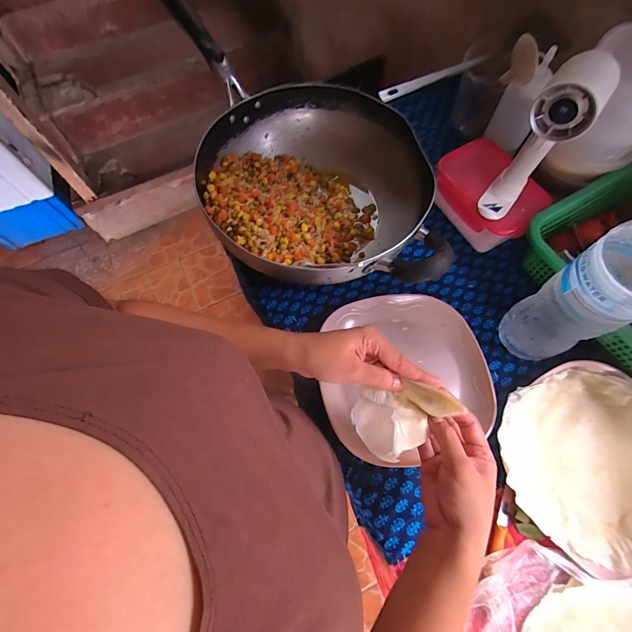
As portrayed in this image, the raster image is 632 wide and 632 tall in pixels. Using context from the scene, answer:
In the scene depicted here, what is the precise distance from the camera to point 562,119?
0.337 m

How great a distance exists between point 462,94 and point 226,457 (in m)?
0.677

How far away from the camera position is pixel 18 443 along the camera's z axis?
14.2cm

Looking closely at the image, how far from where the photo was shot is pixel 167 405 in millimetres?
195

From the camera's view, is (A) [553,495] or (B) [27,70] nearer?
(A) [553,495]

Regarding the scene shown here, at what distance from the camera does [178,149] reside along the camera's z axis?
1.611m

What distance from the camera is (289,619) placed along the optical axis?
0.167 metres

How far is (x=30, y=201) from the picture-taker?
1.302 metres

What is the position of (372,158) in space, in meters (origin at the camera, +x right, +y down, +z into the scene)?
(0.089, -0.247, 0.520)

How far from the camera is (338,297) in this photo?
48.9 cm

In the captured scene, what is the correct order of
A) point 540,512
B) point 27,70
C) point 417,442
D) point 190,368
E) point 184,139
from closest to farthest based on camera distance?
point 190,368 < point 417,442 < point 540,512 < point 27,70 < point 184,139

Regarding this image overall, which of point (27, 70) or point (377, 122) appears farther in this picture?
point (27, 70)

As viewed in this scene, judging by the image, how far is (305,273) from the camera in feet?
1.283

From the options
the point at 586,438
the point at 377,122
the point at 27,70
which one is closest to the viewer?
the point at 586,438

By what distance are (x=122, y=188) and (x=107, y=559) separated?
1.525m

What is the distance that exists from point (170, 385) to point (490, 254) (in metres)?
0.495

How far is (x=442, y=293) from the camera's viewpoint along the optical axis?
493 millimetres

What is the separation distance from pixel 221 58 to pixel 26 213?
54.40 inches

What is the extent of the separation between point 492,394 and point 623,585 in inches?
8.31

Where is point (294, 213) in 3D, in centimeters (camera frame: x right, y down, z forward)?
(-3.1, -14.5, 46.9)

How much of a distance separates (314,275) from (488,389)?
26.8 cm

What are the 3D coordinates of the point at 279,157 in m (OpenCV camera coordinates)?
(-0.059, -0.258, 0.539)

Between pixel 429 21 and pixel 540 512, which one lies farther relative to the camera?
pixel 429 21
